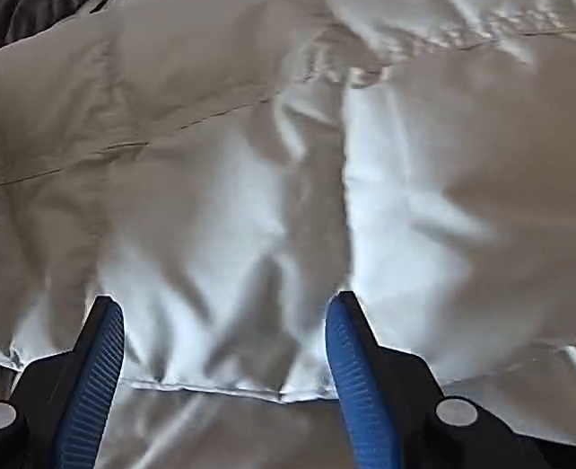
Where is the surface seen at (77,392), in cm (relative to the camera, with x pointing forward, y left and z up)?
(8.6, 3.5, -2.7)

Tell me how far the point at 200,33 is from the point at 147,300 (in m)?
0.104

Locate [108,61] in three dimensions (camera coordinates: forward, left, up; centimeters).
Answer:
(21.9, 7.6, 7.3)

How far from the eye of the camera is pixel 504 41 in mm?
156

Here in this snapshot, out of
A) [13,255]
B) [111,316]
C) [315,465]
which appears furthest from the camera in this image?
[13,255]

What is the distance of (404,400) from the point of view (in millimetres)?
87

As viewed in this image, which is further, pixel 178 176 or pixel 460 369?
pixel 178 176

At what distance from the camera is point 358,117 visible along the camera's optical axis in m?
0.163

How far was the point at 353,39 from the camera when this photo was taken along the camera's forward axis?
0.573 feet

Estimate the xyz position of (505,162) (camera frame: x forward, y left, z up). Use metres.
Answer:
(0.142, -0.060, 0.018)

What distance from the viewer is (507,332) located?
134 mm

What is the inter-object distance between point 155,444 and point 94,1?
230 mm

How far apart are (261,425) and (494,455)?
0.102 metres

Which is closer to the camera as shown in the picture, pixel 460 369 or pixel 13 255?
pixel 460 369

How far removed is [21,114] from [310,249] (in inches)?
6.01

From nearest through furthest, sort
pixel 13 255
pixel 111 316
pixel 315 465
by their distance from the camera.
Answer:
pixel 111 316
pixel 315 465
pixel 13 255

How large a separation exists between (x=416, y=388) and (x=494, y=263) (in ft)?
0.189

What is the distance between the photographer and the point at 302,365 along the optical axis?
0.155m

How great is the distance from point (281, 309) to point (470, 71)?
90mm

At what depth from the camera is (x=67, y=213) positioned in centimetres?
20.1

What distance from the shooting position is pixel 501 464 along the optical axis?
2.76 inches

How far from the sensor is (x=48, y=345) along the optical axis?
0.185 m

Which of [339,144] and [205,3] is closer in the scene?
[339,144]
